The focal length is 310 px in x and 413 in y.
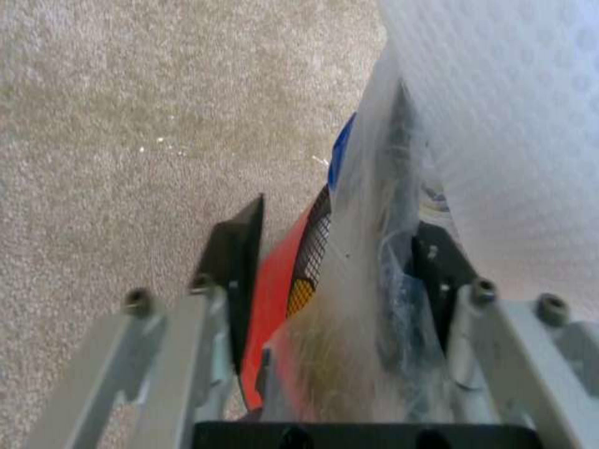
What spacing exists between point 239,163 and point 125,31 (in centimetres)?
15.5

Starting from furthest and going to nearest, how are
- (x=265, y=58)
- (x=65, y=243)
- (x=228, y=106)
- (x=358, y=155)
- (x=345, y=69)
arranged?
(x=345, y=69), (x=265, y=58), (x=228, y=106), (x=65, y=243), (x=358, y=155)

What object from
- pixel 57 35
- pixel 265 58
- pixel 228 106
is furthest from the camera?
pixel 265 58

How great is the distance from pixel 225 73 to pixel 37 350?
0.28m

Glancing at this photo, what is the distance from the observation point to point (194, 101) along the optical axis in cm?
34.6

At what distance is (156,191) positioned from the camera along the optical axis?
30.1 cm

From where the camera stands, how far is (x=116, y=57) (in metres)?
0.31

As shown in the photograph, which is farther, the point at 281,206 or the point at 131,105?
the point at 281,206

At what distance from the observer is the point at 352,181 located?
113 mm

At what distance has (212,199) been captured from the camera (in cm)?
33.2

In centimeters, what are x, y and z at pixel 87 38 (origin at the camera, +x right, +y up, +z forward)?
(-20.4, 13.3, 29.5)

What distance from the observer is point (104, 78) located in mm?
296

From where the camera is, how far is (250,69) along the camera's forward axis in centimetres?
40.4

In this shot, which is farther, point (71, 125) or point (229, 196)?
point (229, 196)

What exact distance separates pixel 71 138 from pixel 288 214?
0.23m

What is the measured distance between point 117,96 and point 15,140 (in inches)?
3.34

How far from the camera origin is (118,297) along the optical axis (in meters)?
0.26

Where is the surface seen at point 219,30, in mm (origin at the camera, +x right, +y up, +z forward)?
(-100, 183, 389)

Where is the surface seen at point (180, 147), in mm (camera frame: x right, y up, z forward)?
(-125, 59, 324)

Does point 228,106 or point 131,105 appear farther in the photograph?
point 228,106

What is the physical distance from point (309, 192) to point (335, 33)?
0.828ft

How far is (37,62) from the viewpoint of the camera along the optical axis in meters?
0.27
